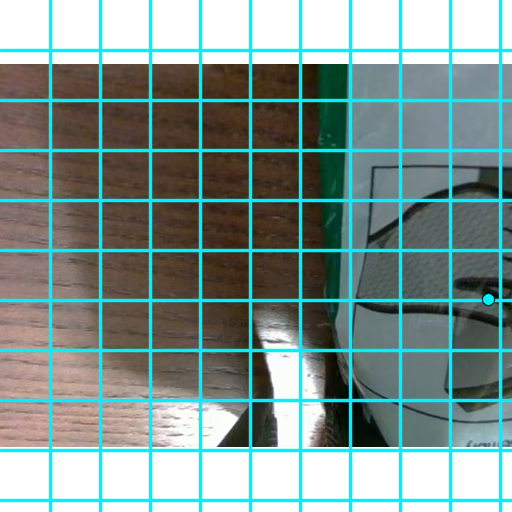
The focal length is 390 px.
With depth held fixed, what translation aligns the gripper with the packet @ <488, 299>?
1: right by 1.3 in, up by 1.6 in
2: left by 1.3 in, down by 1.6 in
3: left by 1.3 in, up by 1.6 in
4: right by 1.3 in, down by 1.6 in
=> 1
